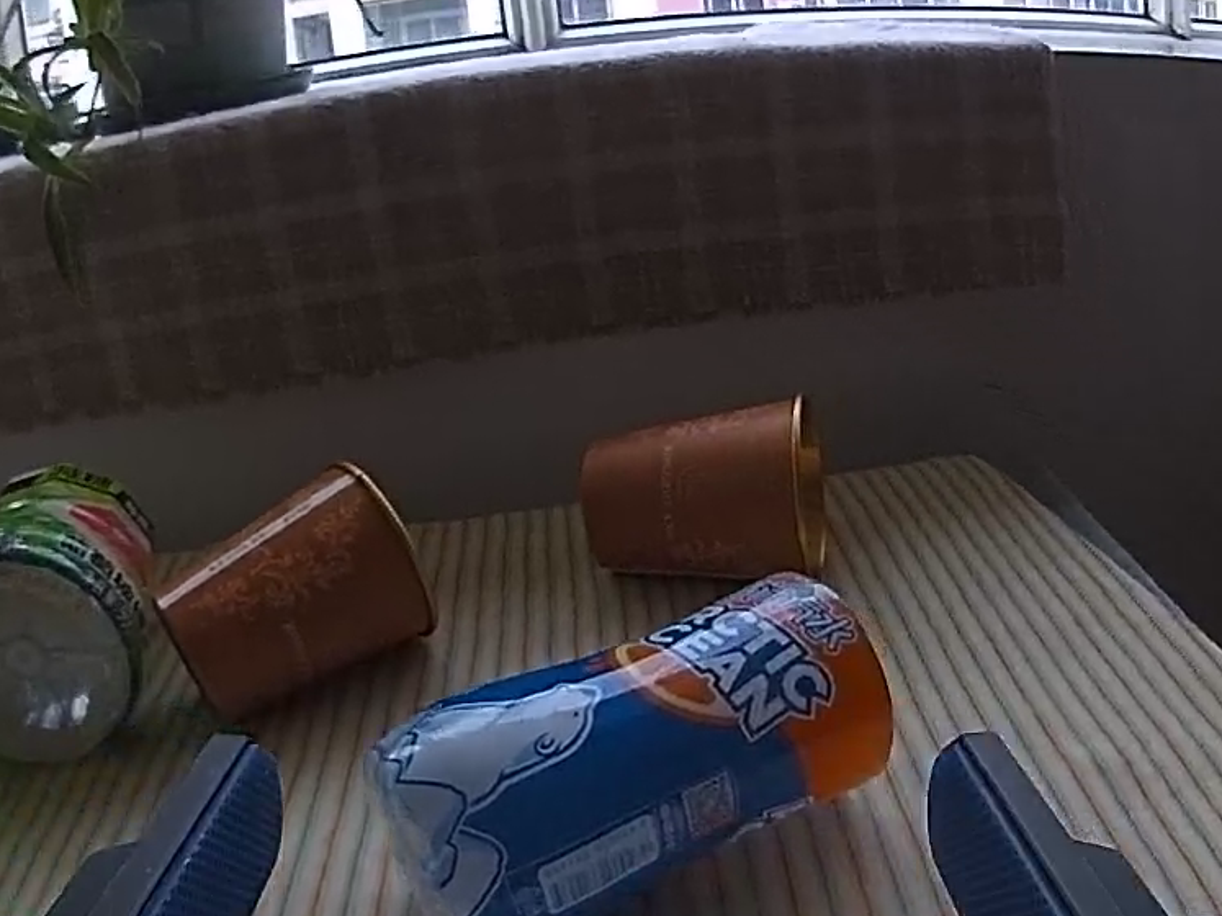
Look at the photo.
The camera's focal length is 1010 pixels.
(1) If I poke the left side of the blue cup, as seen in the image, does it move closer to the potted plant?
Solution: No
(2) Should the camera pan left to bring the potted plant to the centre of the shot?
Solution: Yes
(3) If an editor dragged the two together until they overlapped, respecting occlusion by depth, which of the blue cup or the potted plant would stay fully visible?
Solution: The blue cup
(4) Suppose a depth-based mist overlay is applied to the picture. Which of the potted plant or the blue cup would be hidden less by the mist?
Solution: The blue cup
